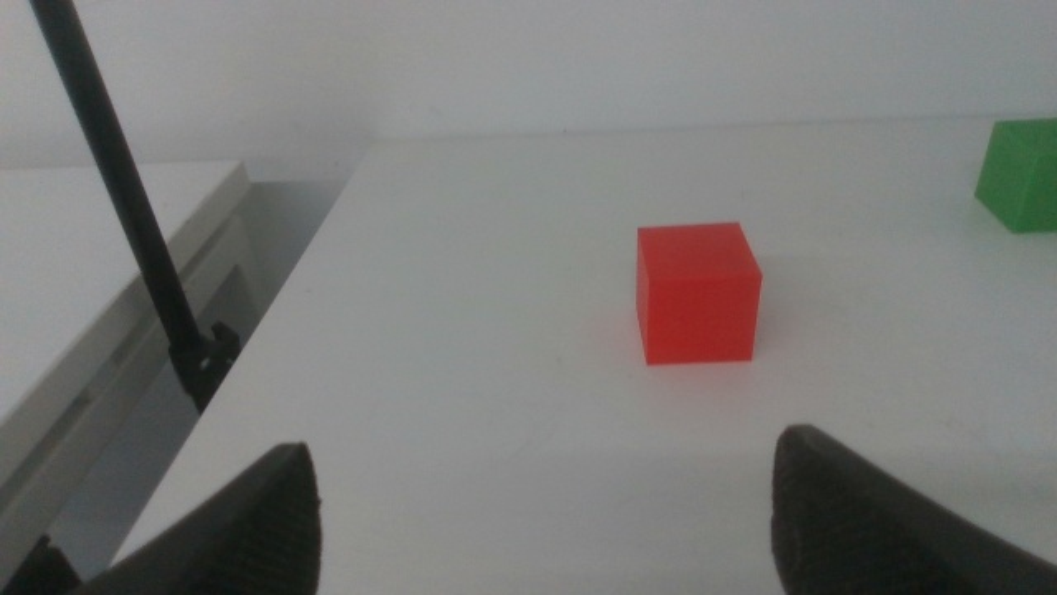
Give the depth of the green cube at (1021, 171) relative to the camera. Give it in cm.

The camera is 44.1 cm from the green cube at (1021, 171).

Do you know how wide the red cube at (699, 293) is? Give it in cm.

About 5.5 cm, judging by the image.

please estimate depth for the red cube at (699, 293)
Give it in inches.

13.4 in, roughly.

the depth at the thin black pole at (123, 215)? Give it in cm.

It's about 43.1 cm away.

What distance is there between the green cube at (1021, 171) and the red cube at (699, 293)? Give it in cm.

Around 24.5 cm, point to point.

